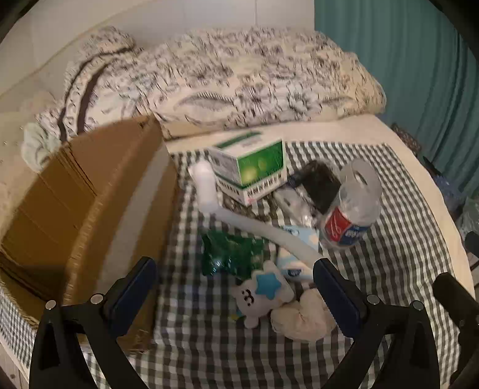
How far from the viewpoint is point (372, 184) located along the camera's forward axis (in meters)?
0.295

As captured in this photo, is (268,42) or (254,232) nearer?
(254,232)

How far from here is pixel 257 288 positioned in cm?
17.6

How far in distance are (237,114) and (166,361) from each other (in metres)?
0.475

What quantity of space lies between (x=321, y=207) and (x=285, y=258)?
9.7 centimetres

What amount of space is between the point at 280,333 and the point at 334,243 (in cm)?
13.4

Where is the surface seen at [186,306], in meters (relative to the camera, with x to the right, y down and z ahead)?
(-0.066, 0.138, 0.201)

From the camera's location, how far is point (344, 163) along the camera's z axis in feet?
1.139

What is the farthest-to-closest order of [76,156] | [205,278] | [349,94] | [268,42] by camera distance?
[268,42] > [349,94] > [76,156] > [205,278]

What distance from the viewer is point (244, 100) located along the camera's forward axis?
0.407 m

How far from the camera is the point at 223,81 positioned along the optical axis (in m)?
0.398

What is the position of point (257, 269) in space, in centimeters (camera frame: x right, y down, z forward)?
(2.3, 9.5, 22.9)

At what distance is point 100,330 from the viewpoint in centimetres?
4.1

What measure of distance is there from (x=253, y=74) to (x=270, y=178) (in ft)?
1.006

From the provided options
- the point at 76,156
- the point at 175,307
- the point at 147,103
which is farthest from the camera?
the point at 147,103

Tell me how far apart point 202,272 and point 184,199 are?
14.9 centimetres

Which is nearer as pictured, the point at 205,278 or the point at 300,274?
the point at 300,274

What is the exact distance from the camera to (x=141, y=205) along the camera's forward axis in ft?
0.588

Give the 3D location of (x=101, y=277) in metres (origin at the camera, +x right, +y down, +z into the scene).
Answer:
(-0.104, 0.061, 0.106)

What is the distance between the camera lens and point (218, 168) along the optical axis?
0.288 metres

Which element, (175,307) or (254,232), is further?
(254,232)

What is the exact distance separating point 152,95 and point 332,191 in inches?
17.01

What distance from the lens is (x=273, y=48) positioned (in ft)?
1.660
